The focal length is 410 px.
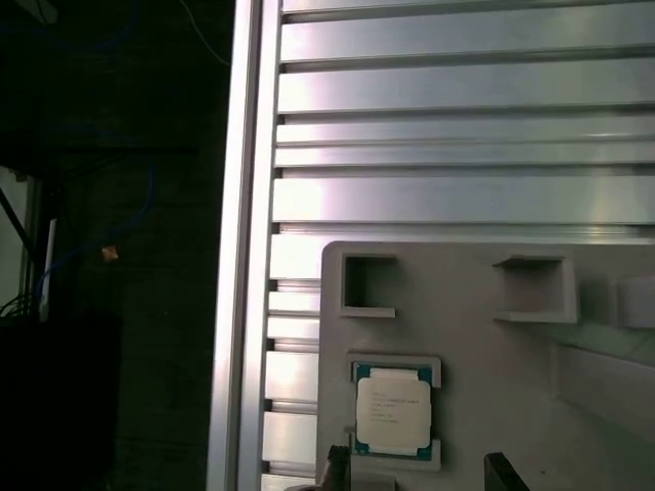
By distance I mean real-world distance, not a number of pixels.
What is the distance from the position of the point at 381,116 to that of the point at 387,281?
111 millimetres

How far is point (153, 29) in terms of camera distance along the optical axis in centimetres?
122.6

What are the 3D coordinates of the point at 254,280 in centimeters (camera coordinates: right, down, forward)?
(-4.9, 1.9, 27.0)

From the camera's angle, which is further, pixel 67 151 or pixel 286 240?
pixel 67 151

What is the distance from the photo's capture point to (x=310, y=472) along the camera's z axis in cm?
26.5

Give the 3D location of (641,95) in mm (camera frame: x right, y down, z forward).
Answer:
(209, -104, 268)

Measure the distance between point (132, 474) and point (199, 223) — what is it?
74.7 cm

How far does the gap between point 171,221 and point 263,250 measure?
1.007 metres

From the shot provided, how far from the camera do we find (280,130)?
10.97 inches

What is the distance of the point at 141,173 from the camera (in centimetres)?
119.6

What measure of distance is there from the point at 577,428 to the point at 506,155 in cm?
18.1

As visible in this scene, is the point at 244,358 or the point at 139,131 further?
the point at 139,131

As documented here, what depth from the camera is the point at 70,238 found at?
119.5 cm

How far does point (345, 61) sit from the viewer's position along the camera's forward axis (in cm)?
27.9

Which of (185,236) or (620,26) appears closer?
(620,26)

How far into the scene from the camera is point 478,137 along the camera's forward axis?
268 mm

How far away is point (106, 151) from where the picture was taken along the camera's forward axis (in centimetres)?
121.2
